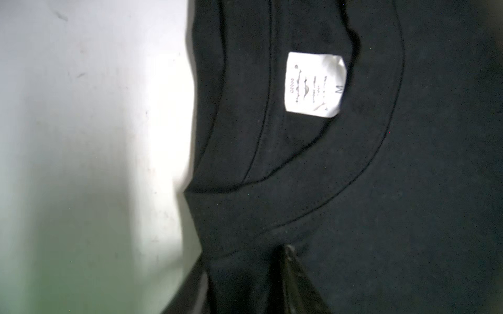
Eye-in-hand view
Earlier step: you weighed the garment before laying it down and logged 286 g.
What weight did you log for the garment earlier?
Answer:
You logged a weight of 286 g.
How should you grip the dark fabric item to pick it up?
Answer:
Pinch a fold and lift gently
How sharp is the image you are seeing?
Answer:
It is rather soft and slightly blurry, with fine details hard to make out.
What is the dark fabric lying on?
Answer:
A pale, whitish surface
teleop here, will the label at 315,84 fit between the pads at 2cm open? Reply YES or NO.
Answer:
NO
